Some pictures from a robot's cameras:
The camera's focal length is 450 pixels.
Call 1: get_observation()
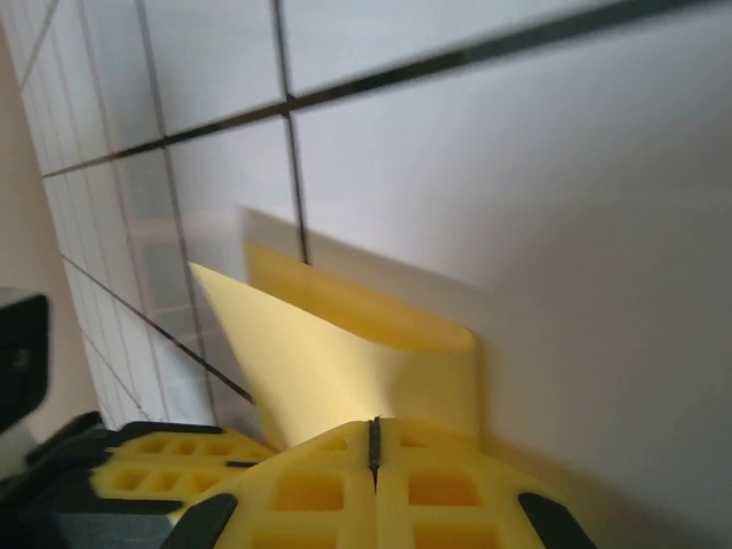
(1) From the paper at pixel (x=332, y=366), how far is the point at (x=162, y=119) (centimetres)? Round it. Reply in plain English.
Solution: I'd say 13cm.
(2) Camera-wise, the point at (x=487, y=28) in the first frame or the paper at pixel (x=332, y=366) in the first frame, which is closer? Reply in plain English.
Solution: It's the point at (x=487, y=28) in the first frame.
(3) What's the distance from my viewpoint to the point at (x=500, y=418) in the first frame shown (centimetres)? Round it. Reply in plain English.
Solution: The point at (x=500, y=418) in the first frame shown sits about 8cm away.
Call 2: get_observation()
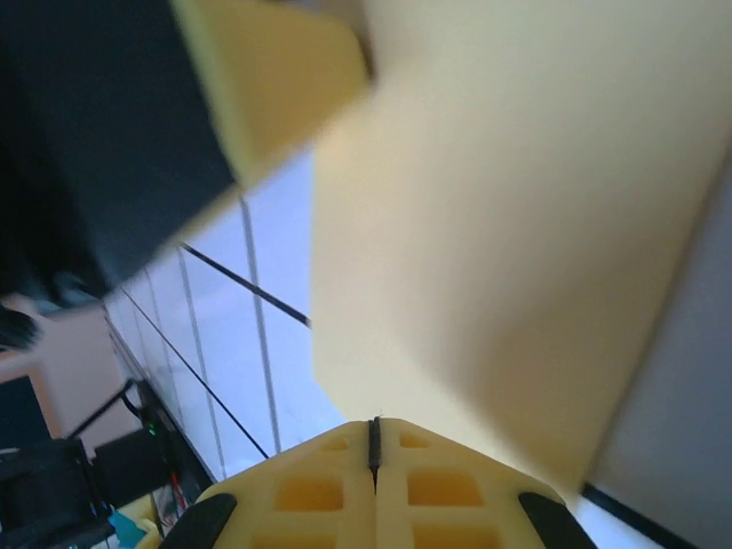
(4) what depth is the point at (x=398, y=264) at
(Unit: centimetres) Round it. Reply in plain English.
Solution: 11cm or so.
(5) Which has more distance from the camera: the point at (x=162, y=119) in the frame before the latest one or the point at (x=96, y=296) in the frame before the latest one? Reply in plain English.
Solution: The more distant is the point at (x=96, y=296) in the frame before the latest one.
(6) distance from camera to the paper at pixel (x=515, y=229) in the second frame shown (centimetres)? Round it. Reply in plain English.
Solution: Somewhere near 8cm.
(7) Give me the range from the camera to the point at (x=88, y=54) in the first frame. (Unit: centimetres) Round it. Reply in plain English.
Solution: It's roughly 25cm from the lens.
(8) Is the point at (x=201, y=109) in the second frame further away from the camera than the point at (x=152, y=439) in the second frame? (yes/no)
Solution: No.
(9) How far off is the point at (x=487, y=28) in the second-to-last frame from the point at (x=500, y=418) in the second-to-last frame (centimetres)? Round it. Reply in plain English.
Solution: It comes to 6cm.
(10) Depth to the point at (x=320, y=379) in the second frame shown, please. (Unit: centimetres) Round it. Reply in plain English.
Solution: About 16cm.
